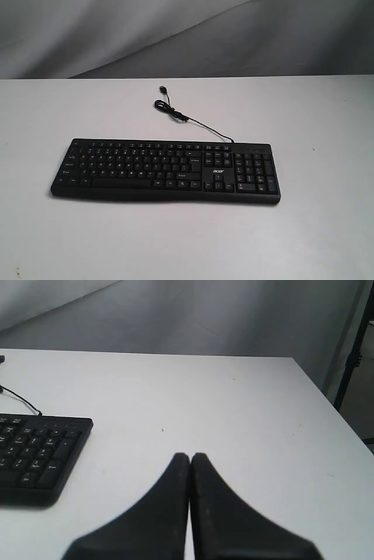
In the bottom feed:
What is the distance between the camera and the black stand leg @ (351,361) in centimetres?
85.8 cm.
Which one's nearer, the surface at (127,402) or the surface at (70,358)?
The surface at (127,402).
How far away from the viewer does the surface at (15,446) sit in centimetres?
34.8 cm.
Compare the depth of the surface at (158,346) and the surface at (295,463); which is closer to the camera?
The surface at (295,463).
